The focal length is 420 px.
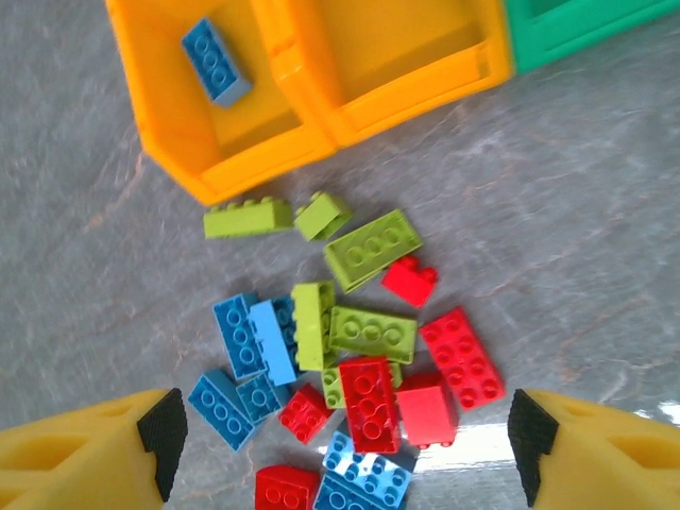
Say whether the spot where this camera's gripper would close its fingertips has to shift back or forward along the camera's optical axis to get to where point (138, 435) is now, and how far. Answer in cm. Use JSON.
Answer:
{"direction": "back", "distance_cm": 1.9}

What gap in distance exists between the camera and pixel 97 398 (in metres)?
0.425

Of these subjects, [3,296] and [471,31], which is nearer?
[471,31]

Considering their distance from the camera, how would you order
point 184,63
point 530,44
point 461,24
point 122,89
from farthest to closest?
point 122,89 > point 184,63 > point 461,24 > point 530,44

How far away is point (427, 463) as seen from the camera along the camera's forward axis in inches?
12.16

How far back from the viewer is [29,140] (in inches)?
17.51

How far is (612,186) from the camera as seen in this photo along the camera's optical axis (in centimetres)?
26.1

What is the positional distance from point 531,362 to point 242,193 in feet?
0.848

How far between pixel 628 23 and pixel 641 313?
0.560 feet

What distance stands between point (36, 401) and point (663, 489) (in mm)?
572

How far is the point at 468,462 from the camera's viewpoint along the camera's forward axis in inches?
11.76

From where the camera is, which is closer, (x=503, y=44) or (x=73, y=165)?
(x=503, y=44)

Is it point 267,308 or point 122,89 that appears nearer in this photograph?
point 267,308

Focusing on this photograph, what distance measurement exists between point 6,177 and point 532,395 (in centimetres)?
57.1

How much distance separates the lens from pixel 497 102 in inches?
11.12

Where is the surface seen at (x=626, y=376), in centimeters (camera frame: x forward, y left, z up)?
(26.2, -18.0, -8.0)

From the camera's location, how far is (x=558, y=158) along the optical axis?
0.271 meters

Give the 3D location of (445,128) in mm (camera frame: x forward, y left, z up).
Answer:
(295, -72, 88)

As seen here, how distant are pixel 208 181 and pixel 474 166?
0.196 metres

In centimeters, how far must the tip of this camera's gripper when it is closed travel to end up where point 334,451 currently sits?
24.6

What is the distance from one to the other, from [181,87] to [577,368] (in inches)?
14.12

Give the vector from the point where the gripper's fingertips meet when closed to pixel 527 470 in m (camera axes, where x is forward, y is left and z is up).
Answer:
(-0.008, -0.038, -0.010)

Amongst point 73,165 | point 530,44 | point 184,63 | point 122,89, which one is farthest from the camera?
point 73,165

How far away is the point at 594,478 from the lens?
63 millimetres

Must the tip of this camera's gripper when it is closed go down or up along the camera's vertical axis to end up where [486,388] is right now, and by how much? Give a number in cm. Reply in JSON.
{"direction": "down", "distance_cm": 5.4}

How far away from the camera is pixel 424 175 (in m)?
0.302

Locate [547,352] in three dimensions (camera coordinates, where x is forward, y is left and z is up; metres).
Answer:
(0.278, -0.137, -0.068)
